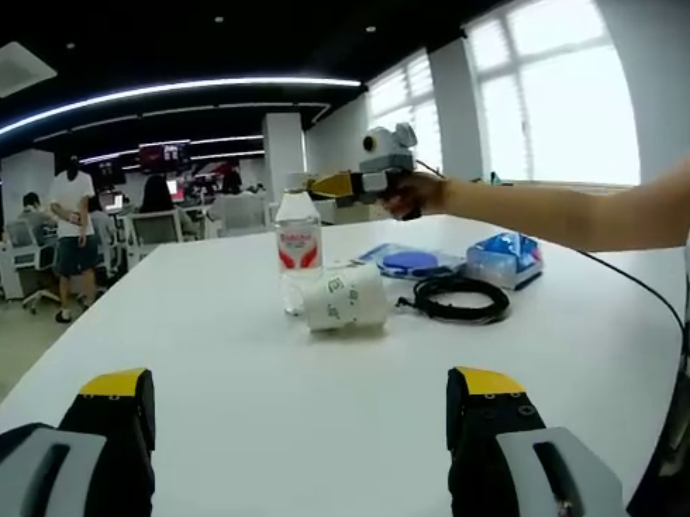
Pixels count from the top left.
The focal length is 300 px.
### If the camera photo were rotated 360 degrees, which side of the thin white strip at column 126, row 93 would the paper cup appear on: right or left?
right

### For the thin white strip and the paper cup to be equally far from the camera by moving only the paper cup, should the paper cup go toward the camera or away from the camera?
away from the camera

### In image pixel coordinates, with x growing rightward, does the thin white strip have a larger x value than the paper cup?
no

### If pixel rows were numbered from the bottom of the photo upward, which of the paper cup or the thin white strip would sit on a higher-numbered row?
the thin white strip

### Suppose a cable pulls the paper cup and the thin white strip toward the lens at the same speed. Does the paper cup arrive first?
yes

